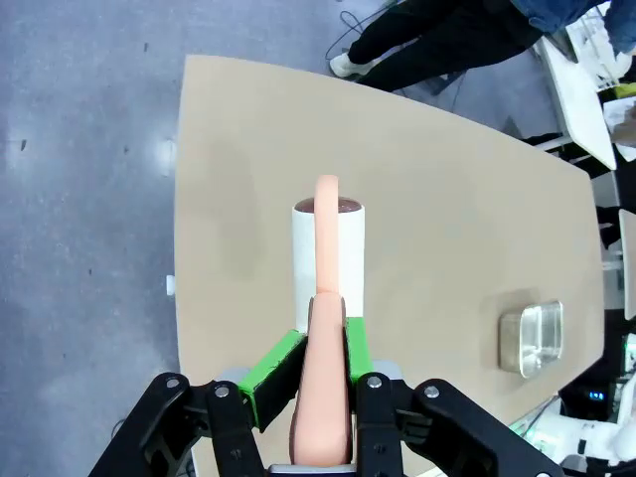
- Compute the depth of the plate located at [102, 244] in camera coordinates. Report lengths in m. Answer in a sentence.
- No plate in view, so I can't say.
- Locate the roller and estimate the distance from the camera (m).
- [328, 247], 0.176 meters
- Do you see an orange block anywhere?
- No.
- Give me the depth of pixel [237, 197]. Report lengths in m. Answer in a sentence.
- It's roughly 0.398 meters from the lens.
- Point to the pan, then give the depth in m.
- [532, 339], 0.638 meters
- Not the pixel distance, the real one: how far is the brown table located at [447, 199] from pixel [34, 104], in m? Tell me briefly.
- About 1.312 meters.
